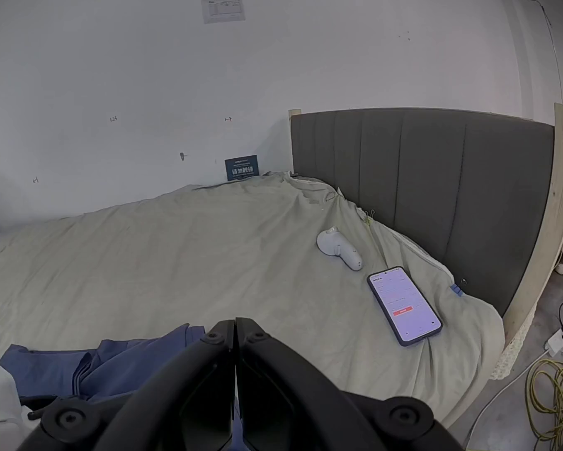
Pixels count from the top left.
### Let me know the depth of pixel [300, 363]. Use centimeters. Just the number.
7.0

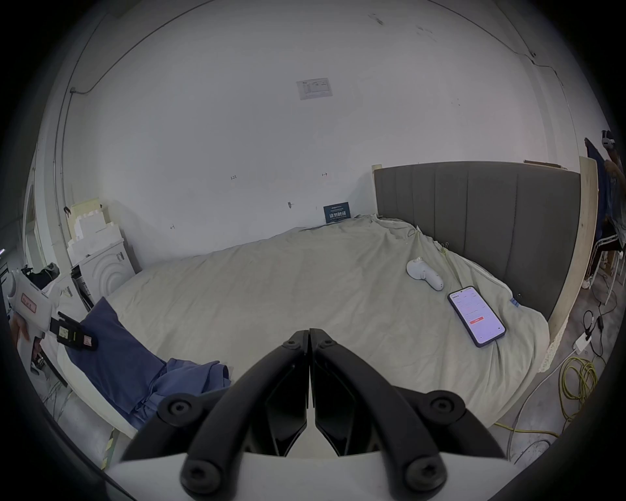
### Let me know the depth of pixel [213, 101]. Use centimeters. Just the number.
90.6

